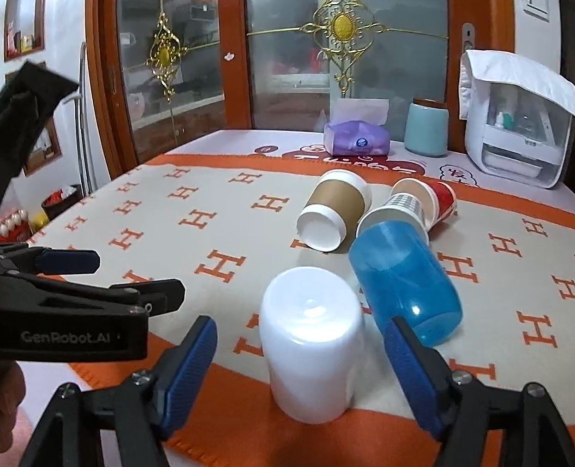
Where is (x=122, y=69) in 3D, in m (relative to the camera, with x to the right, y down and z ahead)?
(-0.776, -0.768, 0.985)

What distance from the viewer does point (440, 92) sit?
0.640 metres

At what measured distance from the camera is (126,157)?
1.221 metres

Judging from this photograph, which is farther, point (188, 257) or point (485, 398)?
point (188, 257)

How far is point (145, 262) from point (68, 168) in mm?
1385

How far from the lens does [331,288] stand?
5.59 inches

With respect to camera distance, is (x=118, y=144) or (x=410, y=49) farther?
(x=118, y=144)

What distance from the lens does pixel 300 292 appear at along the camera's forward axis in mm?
142

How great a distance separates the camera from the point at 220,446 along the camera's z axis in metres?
0.144

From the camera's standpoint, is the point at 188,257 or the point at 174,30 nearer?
the point at 188,257

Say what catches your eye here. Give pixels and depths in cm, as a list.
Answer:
- blue plastic cup (406, 278): 19.9 cm
- tissue pack (357, 137): 57.9 cm
- brown paper cup (334, 216): 28.6 cm
- white appliance (521, 144): 43.7 cm
- teal canister (427, 128): 57.5 cm
- red cup (443, 200): 31.1 cm

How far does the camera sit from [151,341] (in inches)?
8.62

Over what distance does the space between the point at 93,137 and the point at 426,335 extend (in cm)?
162.3

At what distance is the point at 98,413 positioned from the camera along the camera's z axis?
6.1cm

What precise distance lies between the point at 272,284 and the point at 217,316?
121 millimetres

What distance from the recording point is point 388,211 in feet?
0.820

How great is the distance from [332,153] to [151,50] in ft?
3.047

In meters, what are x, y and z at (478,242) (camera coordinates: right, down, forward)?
(0.252, 0.009, 0.312)
